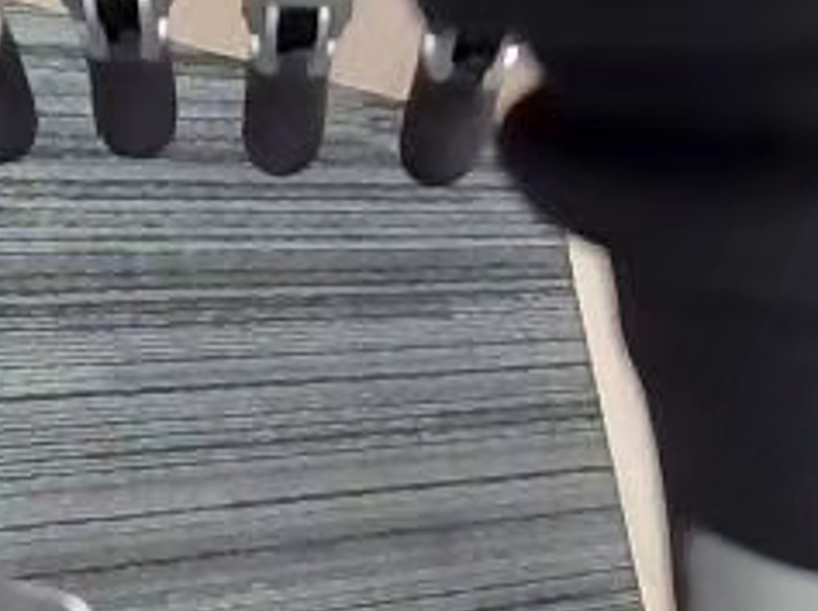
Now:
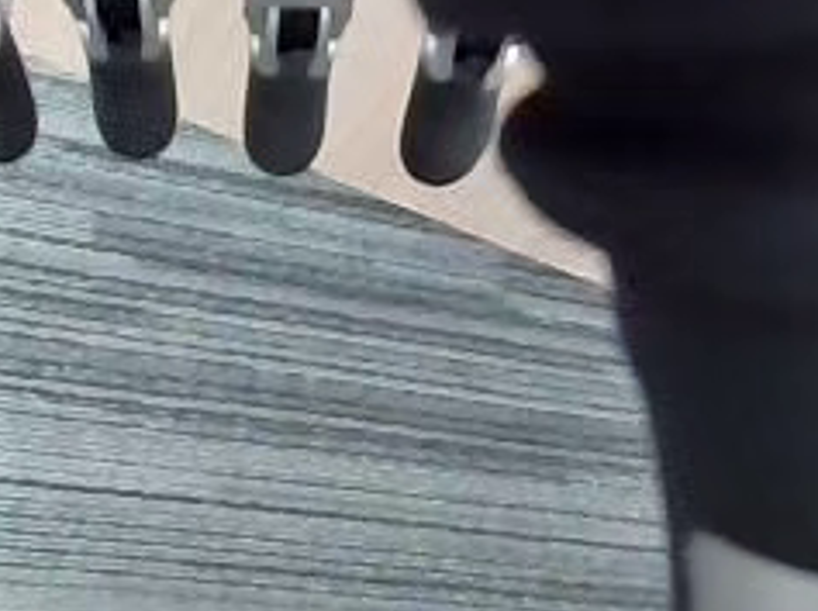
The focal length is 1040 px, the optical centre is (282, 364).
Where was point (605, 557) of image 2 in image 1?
[495, 381]
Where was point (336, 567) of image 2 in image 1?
[240, 435]
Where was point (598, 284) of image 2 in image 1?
hidden
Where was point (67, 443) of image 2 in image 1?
out of view
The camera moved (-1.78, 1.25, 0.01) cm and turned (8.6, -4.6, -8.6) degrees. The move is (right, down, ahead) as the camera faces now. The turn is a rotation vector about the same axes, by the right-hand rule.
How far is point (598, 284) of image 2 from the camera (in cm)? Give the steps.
Same point in image 1: hidden, so can't triangulate
Estimated depth ~ 61.1 cm
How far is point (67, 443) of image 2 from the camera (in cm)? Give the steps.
Same point in image 1: out of view, so can't triangulate
Estimated depth ~ 49.6 cm
